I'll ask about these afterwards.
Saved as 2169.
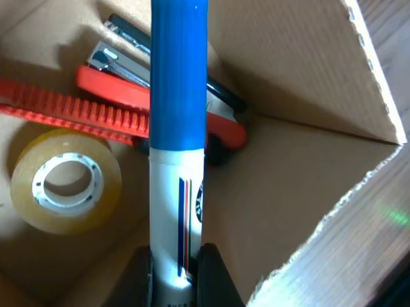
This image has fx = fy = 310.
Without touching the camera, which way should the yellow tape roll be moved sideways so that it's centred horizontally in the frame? right
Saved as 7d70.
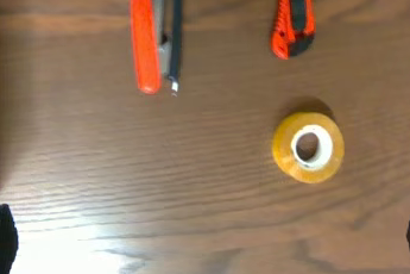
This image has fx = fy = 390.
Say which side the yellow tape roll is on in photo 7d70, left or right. right
